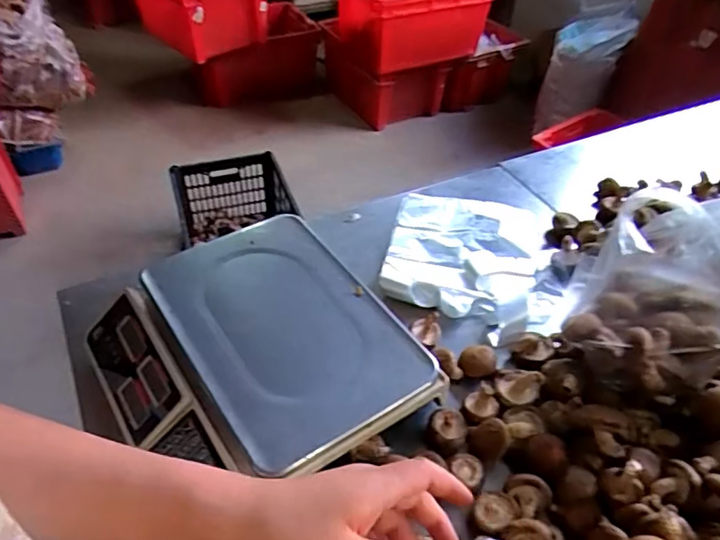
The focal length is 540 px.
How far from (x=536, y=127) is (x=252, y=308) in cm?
206.6

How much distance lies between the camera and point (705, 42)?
1.84 m

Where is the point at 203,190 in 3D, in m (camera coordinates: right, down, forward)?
(-0.553, -0.275, 1.895)

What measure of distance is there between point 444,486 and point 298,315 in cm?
31.6

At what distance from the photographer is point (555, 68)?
2.29 metres

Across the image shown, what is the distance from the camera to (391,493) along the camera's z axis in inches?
12.50

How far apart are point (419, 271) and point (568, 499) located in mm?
362

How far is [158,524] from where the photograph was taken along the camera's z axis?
0.29 meters

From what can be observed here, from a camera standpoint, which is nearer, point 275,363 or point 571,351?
point 275,363

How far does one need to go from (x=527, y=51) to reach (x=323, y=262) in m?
2.16

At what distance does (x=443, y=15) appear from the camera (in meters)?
2.13

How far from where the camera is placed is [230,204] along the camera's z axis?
1970mm

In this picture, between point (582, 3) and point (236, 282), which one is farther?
point (582, 3)

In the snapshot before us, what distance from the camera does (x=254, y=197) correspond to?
6.464ft

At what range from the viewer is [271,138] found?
2.36 metres

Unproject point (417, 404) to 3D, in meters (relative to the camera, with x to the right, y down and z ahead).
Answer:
(0.061, 0.145, 0.573)

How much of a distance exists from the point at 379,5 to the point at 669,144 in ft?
4.32

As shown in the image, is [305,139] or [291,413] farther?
[305,139]

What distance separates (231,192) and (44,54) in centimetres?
84.2

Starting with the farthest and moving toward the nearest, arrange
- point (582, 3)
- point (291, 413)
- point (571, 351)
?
point (582, 3), point (571, 351), point (291, 413)

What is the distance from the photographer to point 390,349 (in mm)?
596

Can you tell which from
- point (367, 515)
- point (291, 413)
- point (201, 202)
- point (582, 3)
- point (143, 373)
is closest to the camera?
point (367, 515)

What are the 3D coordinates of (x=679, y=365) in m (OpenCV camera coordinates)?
(0.335, 0.101, 0.570)
